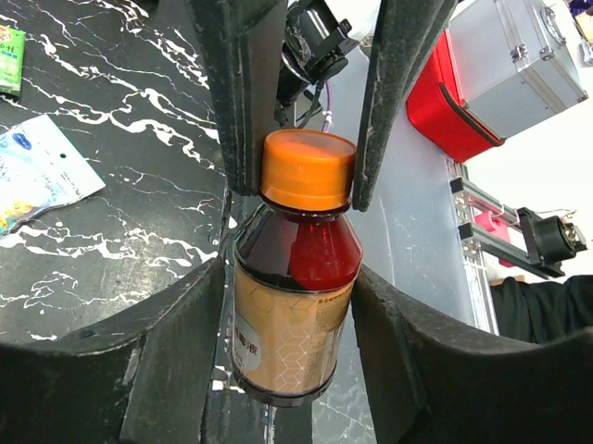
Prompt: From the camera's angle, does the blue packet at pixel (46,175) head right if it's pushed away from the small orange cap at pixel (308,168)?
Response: No.

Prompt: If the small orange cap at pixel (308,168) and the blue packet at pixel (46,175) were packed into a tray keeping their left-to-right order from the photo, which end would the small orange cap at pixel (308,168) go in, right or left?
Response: Right.

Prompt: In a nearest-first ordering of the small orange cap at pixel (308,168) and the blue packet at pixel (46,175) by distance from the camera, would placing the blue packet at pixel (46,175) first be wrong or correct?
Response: Wrong.

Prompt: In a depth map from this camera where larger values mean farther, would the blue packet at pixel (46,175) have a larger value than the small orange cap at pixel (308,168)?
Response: Yes.

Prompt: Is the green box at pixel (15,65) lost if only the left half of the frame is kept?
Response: No.

